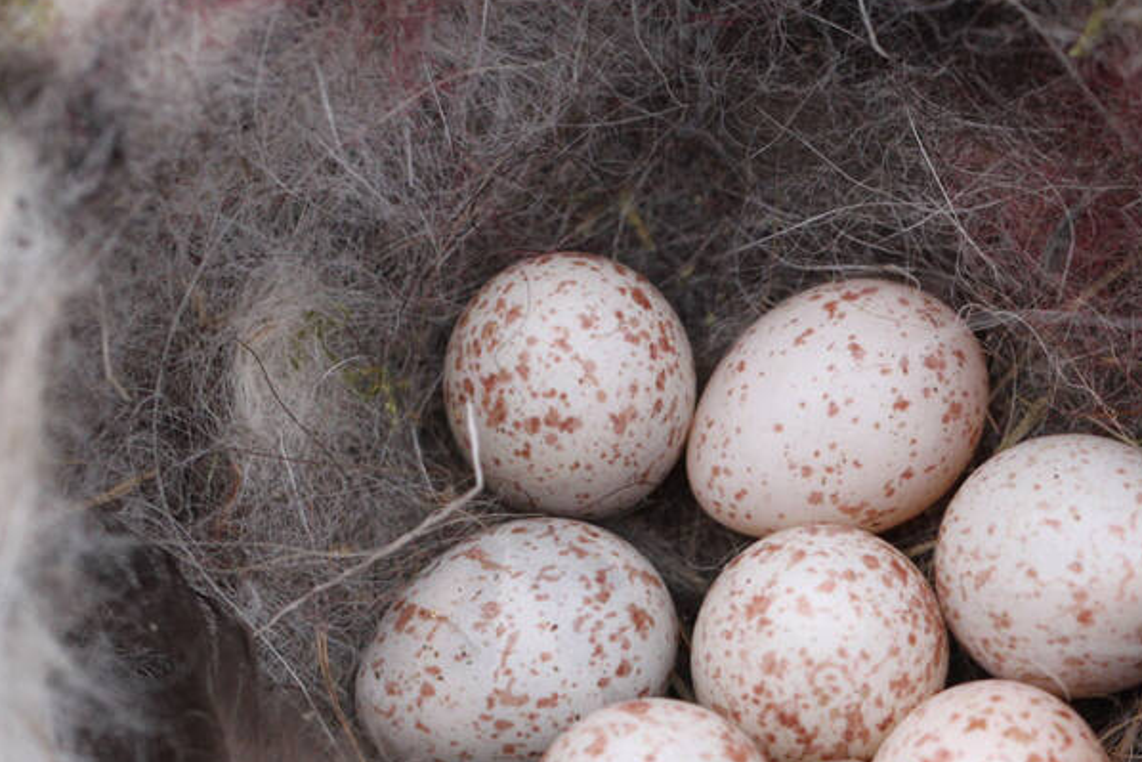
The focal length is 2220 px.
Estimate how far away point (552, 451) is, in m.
0.105
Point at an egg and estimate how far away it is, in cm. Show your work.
Location: (512, 650)
Edge pixels: (363, 726), (654, 573)
Size in the image = √((654 - 363)² + (726 - 573)²) = 329 px
Physical size ≈ 1.5 cm
Depth = focal length · physical size / size in the image = 2220 · 1.5 / 329 = 10.1 cm
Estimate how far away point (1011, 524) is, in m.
0.099
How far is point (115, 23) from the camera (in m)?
0.089
